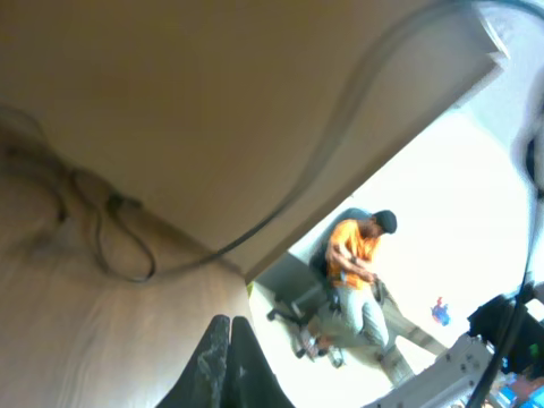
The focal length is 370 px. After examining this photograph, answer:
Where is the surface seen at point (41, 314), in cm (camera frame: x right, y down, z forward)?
(-30.4, 14.6, 45.5)

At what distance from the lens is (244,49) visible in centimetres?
74.3

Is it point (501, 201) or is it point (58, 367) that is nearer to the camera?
point (58, 367)

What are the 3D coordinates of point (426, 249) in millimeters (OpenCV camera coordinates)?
(1361, 408, 3396)

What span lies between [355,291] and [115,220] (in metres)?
2.324

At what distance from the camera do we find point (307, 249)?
3.193 meters

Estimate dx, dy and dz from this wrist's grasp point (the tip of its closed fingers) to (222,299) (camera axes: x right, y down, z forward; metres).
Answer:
(-0.103, 0.184, 0.737)

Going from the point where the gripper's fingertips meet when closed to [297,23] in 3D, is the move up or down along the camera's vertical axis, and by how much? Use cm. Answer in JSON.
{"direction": "up", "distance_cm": 39.4}

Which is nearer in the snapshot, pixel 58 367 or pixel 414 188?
pixel 58 367

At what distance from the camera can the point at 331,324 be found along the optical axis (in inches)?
111.31

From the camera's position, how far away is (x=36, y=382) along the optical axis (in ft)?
1.280

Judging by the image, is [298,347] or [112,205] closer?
[112,205]

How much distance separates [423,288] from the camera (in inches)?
140.27

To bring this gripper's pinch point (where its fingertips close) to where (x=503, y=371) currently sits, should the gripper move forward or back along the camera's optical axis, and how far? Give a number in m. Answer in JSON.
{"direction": "forward", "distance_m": 0.359}

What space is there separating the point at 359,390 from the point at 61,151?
10.577 feet

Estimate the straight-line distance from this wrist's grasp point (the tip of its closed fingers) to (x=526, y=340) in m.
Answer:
0.486

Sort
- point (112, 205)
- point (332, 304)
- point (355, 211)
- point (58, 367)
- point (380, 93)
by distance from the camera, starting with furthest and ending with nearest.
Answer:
point (355, 211), point (332, 304), point (380, 93), point (112, 205), point (58, 367)

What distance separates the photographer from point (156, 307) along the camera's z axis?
64.1 cm

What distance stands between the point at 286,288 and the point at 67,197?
2.861 meters

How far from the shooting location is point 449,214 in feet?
10.751

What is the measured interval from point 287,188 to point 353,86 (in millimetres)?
280

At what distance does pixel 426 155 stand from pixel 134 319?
290.8 cm

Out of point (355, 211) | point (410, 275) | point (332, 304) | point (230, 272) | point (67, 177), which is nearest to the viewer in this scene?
point (67, 177)

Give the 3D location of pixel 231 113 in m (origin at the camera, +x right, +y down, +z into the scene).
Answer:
(-0.090, -0.198, 0.805)

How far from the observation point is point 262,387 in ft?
0.199

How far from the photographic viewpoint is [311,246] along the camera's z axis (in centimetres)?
317.5

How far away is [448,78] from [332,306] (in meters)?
2.250
